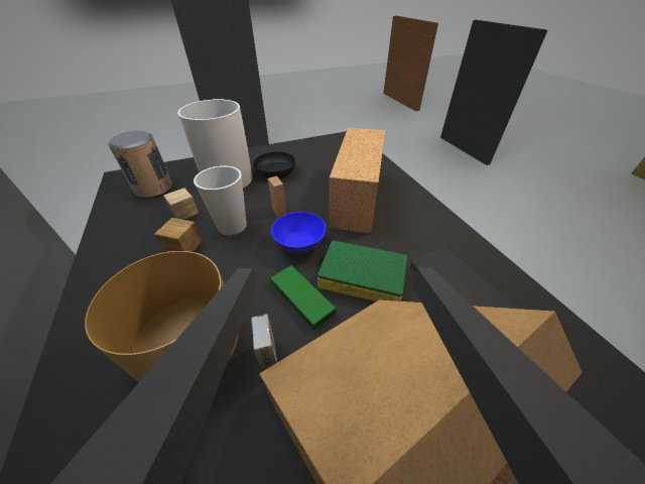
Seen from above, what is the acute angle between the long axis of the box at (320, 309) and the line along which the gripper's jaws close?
approx. 50 degrees
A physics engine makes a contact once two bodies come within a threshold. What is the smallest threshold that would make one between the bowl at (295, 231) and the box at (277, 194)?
approx. 4.2cm
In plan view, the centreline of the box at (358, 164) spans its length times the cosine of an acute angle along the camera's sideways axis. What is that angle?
approx. 78 degrees
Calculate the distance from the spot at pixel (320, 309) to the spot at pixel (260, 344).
approx. 10.0cm
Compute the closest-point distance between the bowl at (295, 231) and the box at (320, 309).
approx. 2.1cm
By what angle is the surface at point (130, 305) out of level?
approx. 90 degrees
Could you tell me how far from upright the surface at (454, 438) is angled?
approx. 47 degrees
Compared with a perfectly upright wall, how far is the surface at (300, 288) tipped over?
approx. 90 degrees
